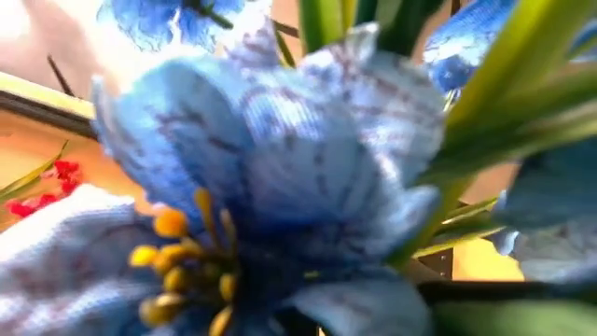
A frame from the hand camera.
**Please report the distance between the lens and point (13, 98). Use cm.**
About 36.8 cm.

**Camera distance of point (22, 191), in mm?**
About 331 mm.

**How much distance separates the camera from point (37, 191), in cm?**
About 33.4 cm.

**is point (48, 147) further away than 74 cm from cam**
No.

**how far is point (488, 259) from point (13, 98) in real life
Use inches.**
About 24.7 in.

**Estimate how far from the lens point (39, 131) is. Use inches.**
About 14.4 in.

